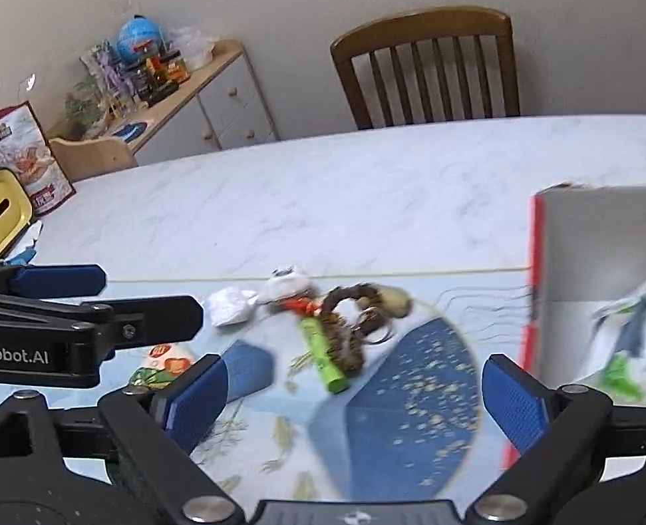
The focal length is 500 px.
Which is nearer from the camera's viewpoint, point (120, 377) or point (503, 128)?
point (120, 377)

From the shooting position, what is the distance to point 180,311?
0.669 ft

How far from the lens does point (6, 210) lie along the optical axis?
828 mm

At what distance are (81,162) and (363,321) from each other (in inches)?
32.18

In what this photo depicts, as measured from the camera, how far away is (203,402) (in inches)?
4.25

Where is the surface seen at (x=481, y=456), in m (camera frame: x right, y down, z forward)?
(0.106, 0.133, 0.309)

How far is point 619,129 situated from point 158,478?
64.7 centimetres

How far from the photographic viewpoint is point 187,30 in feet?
4.260

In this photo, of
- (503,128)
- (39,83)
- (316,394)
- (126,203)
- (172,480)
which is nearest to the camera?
(172,480)

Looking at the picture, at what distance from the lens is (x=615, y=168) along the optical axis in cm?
48.3

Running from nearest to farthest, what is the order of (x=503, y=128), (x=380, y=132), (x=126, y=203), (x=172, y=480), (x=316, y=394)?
(x=172, y=480), (x=316, y=394), (x=503, y=128), (x=380, y=132), (x=126, y=203)

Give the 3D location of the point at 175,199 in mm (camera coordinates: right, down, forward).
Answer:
(-232, -98, 758)

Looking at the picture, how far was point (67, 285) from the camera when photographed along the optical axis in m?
0.256

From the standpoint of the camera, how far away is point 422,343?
15.81 inches

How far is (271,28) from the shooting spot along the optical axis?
1.309 m

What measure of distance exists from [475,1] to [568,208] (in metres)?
1.029

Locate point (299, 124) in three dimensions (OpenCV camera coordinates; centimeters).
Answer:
(-7.7, -42.6, 150.0)

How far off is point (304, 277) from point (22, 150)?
71.9 centimetres

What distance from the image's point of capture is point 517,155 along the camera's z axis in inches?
22.09

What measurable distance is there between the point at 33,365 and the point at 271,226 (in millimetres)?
478

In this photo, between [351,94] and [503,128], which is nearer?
[503,128]

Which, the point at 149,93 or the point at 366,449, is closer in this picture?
the point at 366,449

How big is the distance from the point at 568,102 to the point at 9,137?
1373mm
